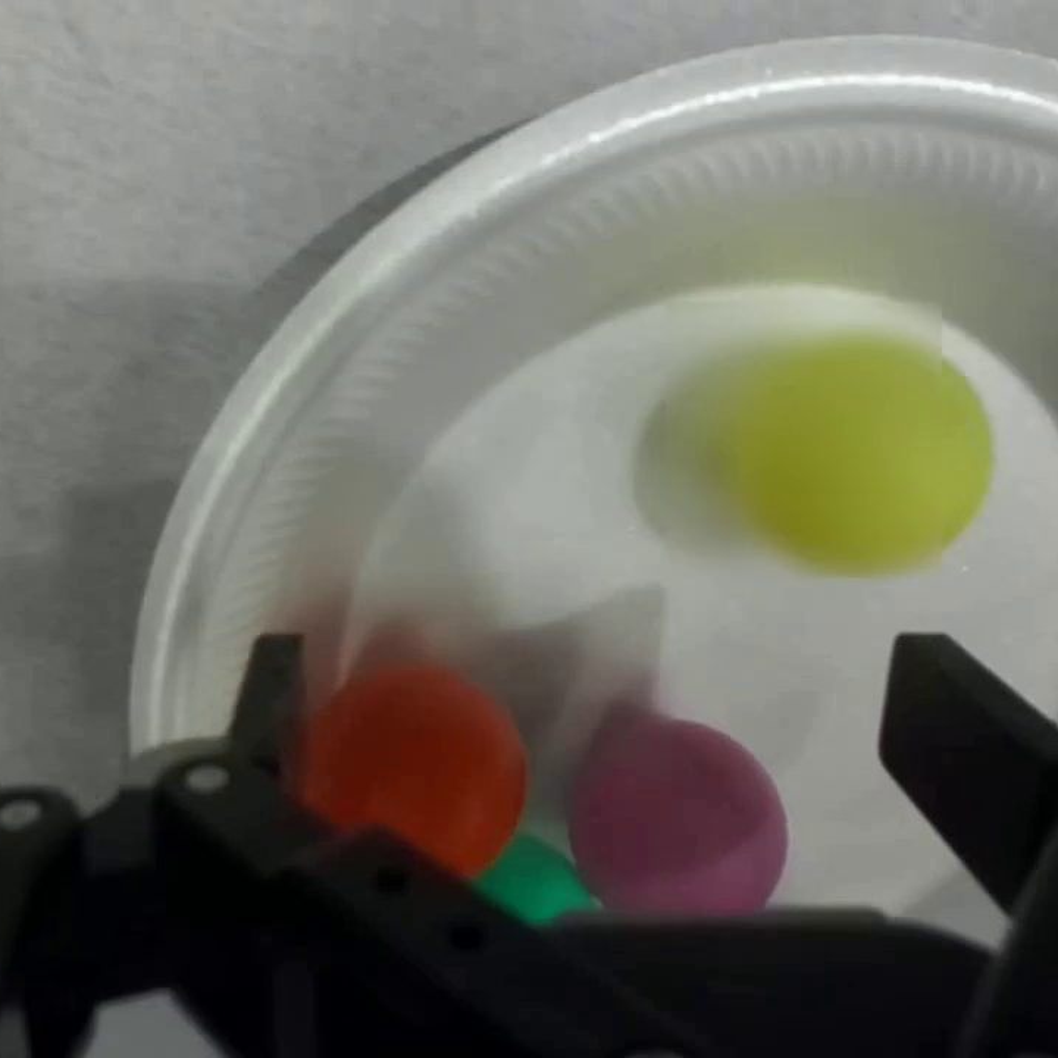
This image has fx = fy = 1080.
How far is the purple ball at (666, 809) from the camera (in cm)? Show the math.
True size ≈ 3.9 cm
Opposite edges: (566, 804), (785, 817)
Size in the image = √((785 − 566)² + (817 − 804)²) = 219 px
Depth = focal length × true size / size in the image = 1080 × 3.9 / 219 = 19.2 cm
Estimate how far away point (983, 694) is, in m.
0.135
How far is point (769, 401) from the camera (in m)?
0.189
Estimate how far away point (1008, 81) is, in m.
0.154
